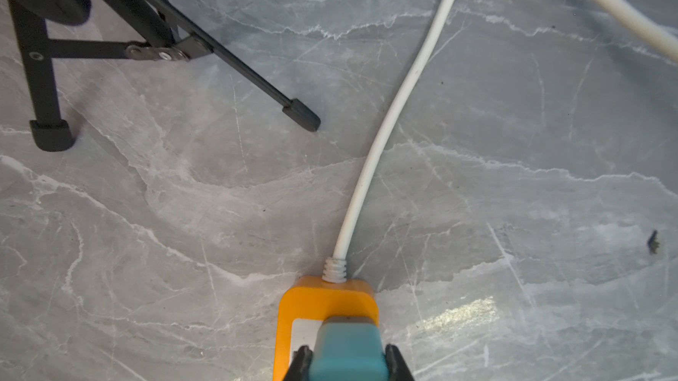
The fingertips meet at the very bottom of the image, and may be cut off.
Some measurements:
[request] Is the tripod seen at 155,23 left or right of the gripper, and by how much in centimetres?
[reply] left: 10.5 centimetres
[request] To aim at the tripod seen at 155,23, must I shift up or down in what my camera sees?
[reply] up
